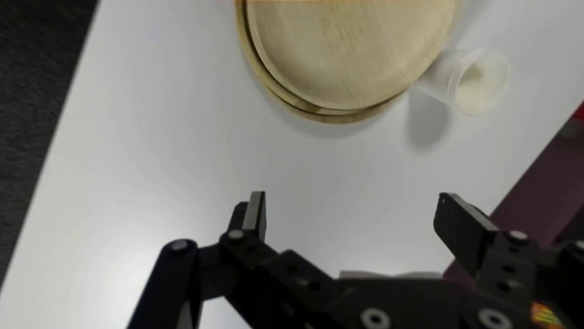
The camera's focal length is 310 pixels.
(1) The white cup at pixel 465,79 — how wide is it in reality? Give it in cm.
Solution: approx. 8.6 cm
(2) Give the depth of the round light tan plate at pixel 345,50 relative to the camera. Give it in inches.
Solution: approx. 14.6 in
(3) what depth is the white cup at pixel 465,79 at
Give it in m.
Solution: approx. 0.395 m
